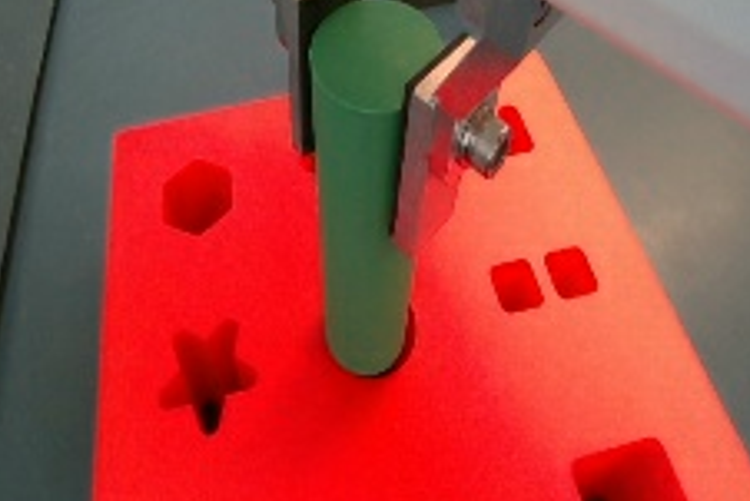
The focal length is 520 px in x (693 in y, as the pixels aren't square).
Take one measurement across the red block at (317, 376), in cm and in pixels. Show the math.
Actual size ~ 23.1 cm
Edges: (104, 376), (705, 376)
Size in pixels = 705 - 104 = 601 px
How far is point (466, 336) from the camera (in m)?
0.206
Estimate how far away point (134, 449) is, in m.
0.189
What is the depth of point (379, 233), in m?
0.143
